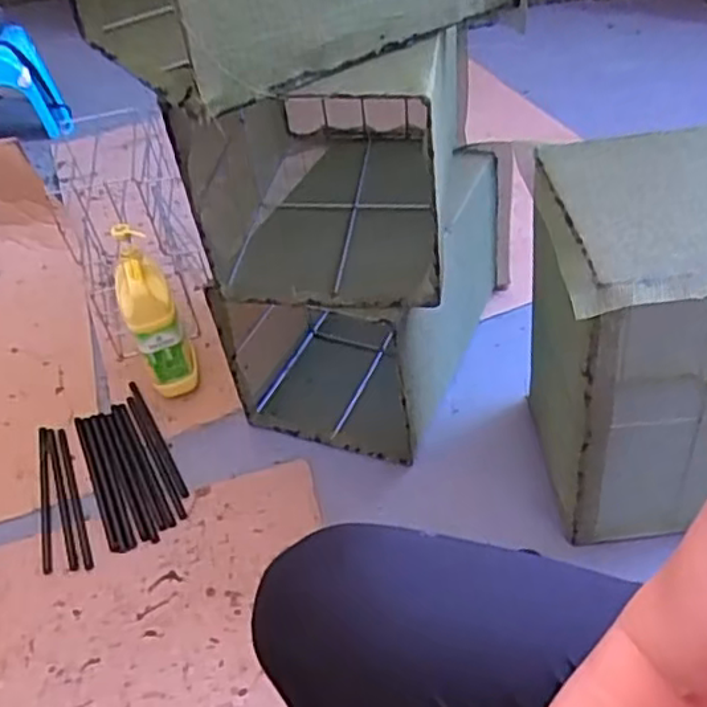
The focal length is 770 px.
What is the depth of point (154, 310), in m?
1.14
